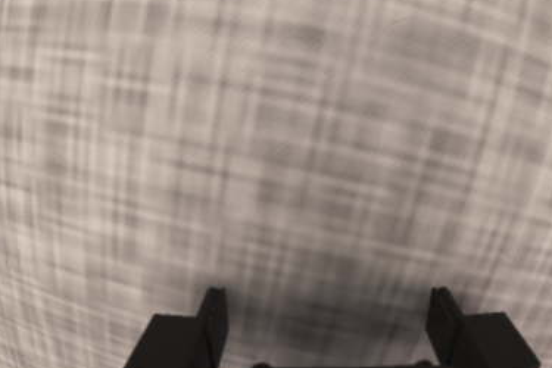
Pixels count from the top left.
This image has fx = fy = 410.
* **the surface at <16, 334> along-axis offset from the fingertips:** 1.3 centimetres.
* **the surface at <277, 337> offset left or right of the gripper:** Left 1.9 centimetres.
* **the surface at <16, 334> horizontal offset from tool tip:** Left 15.4 centimetres.
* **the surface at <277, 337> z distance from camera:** 14.8 centimetres.
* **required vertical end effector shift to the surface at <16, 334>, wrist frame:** Down 3.6 centimetres.
